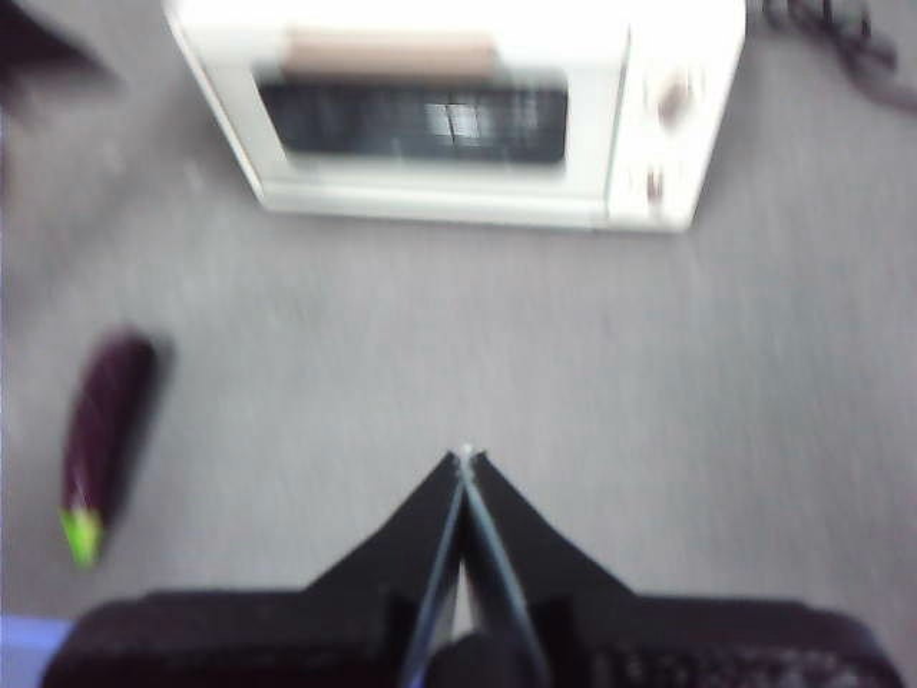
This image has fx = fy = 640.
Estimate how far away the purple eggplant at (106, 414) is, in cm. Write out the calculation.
True size ≈ 15.2 cm
Endpoints: (67, 539), (133, 332)
Size in pixels = √((133 − 67)² + (539 − 332)²) = 217 px
Depth = focal length × true size / size in pixels = 640 × 15.2 / 217 = 44.8 cm
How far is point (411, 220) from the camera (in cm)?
57.9
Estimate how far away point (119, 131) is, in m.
0.666
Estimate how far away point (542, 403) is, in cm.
47.4
